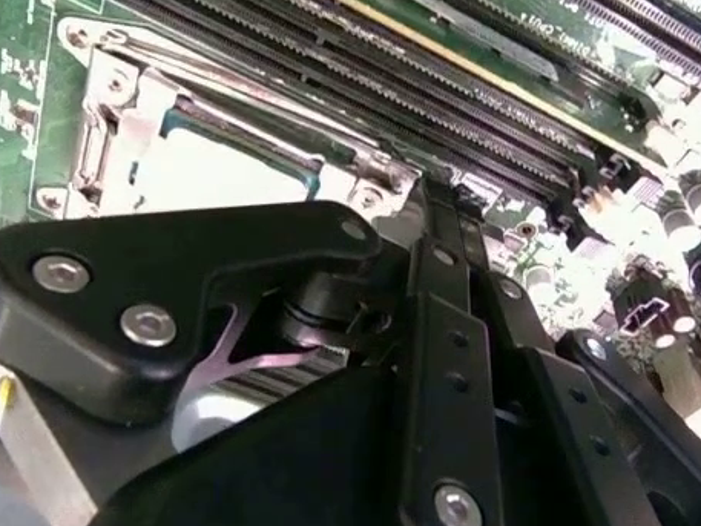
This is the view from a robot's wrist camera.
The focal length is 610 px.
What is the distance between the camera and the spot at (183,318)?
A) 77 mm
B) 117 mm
A

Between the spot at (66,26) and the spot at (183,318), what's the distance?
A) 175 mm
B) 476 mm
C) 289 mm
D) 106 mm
D

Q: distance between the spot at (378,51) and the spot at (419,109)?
18 mm

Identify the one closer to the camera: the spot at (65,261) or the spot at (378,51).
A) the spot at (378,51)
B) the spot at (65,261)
B

